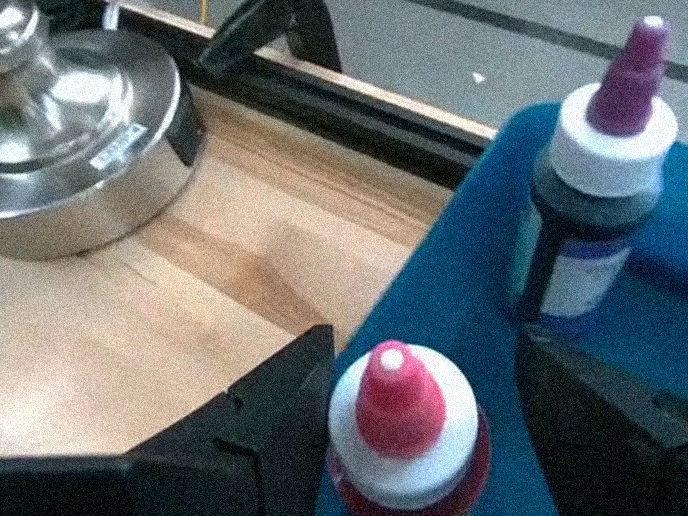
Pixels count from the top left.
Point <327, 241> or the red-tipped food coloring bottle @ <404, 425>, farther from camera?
point <327, 241>
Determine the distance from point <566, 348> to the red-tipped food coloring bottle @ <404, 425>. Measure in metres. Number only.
0.032
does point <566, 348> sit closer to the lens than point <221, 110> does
Yes
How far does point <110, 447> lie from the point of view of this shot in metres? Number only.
0.202
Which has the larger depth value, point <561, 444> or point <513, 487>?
point <513, 487>
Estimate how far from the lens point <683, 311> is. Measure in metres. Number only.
0.192
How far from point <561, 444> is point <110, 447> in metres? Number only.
0.177
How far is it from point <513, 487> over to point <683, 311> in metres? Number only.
0.096
